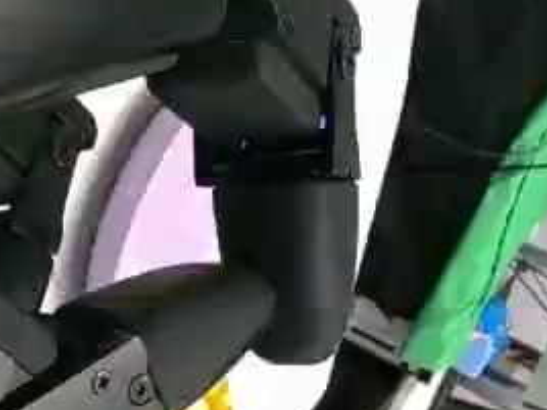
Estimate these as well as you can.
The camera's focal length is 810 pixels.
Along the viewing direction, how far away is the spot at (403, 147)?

approximately 98.8 centimeters

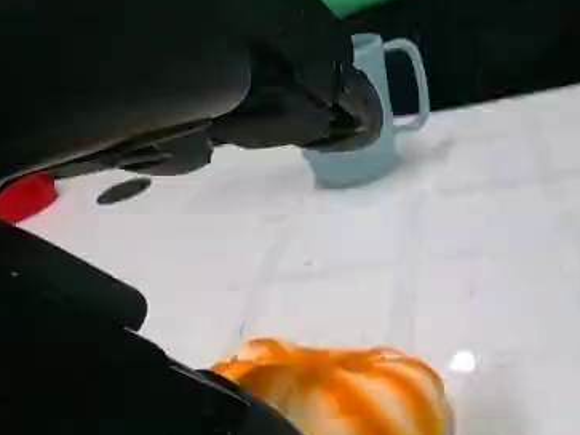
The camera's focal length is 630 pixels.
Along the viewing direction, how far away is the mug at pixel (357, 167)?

approximately 49.2 centimeters

